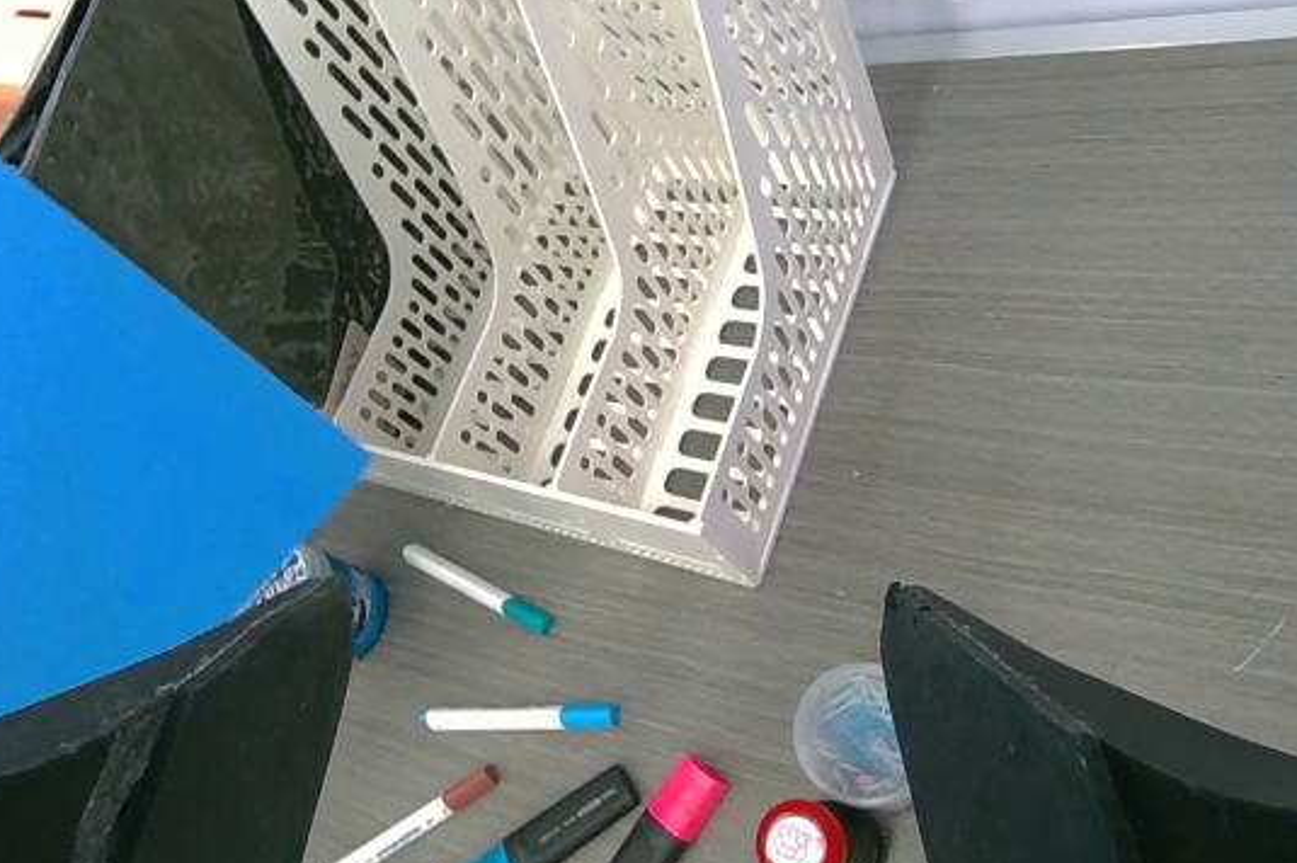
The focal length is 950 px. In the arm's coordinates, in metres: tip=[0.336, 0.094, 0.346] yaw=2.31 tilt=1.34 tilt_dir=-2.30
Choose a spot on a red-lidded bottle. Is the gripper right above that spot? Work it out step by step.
Red-lidded bottle: pixel (820, 847)
Where the gripper would land: (929, 820)
Offset right in the image ~ -0.032 m
Offset up in the image ~ -0.016 m
Image right, in the arm's axes = (cos(yaw), sin(yaw)) = (cos(2.31), sin(2.31)) = (-0.674, 0.739)
Image up, in the arm's axes = (-sin(yaw), cos(yaw)) = (-0.739, -0.674)
Move = offset right * image right + offset up * image up = -0.032 * (-0.674, 0.739) + (-0.016) * (-0.739, -0.674) = (0.033, -0.013) m
Target = tip + move = (0.336, 0.094) + (0.033, -0.013) = (0.369, 0.081) m
Length of the move = sqrt(0.033**2 + (-0.013)**2) = 0.035 m
Lined up (within 0.02 m)? 0.035 >= 0.02, so no
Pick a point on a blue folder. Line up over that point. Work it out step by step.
Blue folder: pixel (81, 476)
Where the gripper would land: (929, 820)
Offset right in the image ~ -0.229 m
Offset up in the image ~ 0.093 m
Image right, in the arm's axes = (cos(yaw), sin(yaw)) = (cos(2.31), sin(2.31)) = (-0.674, 0.739)
Image up, in the arm's axes = (-sin(yaw), cos(yaw)) = (-0.739, -0.674)
Move = offset right * image right + offset up * image up = -0.229 * (-0.674, 0.739) + 0.093 * (-0.739, -0.674) = (0.086, -0.232) m
Target = tip + move = (0.336, 0.094) + (0.086, -0.232) = (0.422, -0.138) m
Length of the move = sqrt(0.086**2 + (-0.232)**2) = 0.247 m
Lined up already (within 0.02 m)? 0.247 >= 0.02, so no
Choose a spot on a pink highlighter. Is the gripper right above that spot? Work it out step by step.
Pink highlighter: pixel (689, 793)
Where the gripper would land: (929, 820)
Offset right in the image ~ -0.107 m
Offset up in the image ~ 0.015 m
Image right, in the arm's axes = (cos(yaw), sin(yaw)) = (cos(2.31), sin(2.31)) = (-0.674, 0.739)
Image up, in the arm's axes = (-sin(yaw), cos(yaw)) = (-0.739, -0.674)
Move = offset right * image right + offset up * image up = -0.107 * (-0.674, 0.739) + 0.015 * (-0.739, -0.674) = (0.061, -0.089) m
Target = tip + move = (0.336, 0.094) + (0.061, -0.089) = (0.397, 0.005) m
Length of the move = sqrt(0.061**2 + (-0.089)**2) = 0.108 m
Lined up (within 0.02 m)? 0.108 >= 0.02, so no
